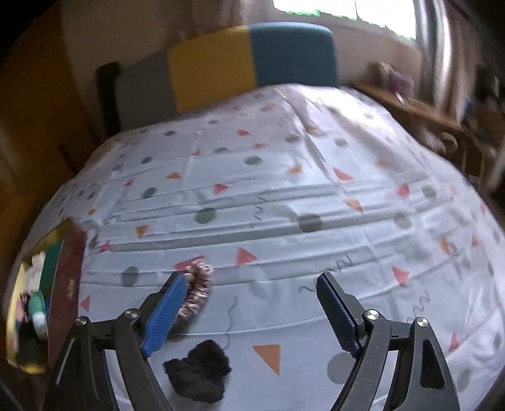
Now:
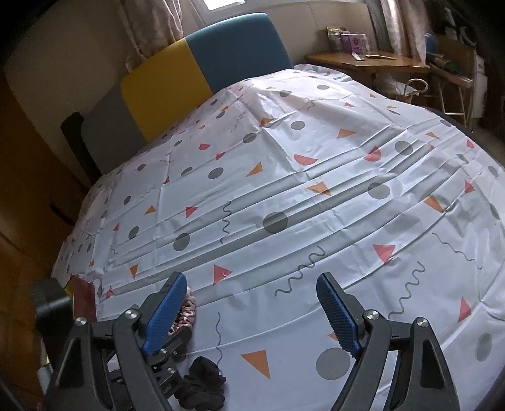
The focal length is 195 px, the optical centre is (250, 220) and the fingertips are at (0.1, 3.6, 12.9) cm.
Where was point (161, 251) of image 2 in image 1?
[179, 219]
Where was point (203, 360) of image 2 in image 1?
[213, 345]
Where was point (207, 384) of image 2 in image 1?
[208, 372]
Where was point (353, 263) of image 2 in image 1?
[374, 278]
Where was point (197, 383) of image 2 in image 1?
[198, 369]
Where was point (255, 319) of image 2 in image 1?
[274, 311]
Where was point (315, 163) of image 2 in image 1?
[352, 181]
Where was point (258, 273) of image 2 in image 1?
[285, 266]
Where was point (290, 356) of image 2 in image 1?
[304, 354]
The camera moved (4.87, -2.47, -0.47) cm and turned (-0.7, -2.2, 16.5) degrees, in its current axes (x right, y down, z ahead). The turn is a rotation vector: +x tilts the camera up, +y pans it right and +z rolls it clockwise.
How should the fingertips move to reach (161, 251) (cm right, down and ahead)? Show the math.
Same point in image 1: (179, 219)
Lens distortion: too large to triangulate
Estimated depth ≈ 27.7 cm
Right of the camera ≈ -13.9 cm
Down from the camera ≈ 4.7 cm
From the fingertips = (right, down, depth) - fingertips = (-13.9, 4.7, 27.7) - (0.1, 3.6, 12.9) = (-14.0, 1.1, 14.8) cm
If I closed now, would that point be between the fingertips? no
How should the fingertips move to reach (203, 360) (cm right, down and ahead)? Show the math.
Same point in image 1: (213, 345)
Lens distortion: too large to triangulate
Estimated depth ≈ 14.2 cm
Right of the camera ≈ -4.4 cm
Down from the camera ≈ 12.9 cm
From the fingertips = (right, down, depth) - fingertips = (-4.4, 12.9, 14.2) - (0.1, 3.6, 12.9) = (-4.5, 9.3, 1.3) cm
If I closed now, would that point be between the fingertips? no
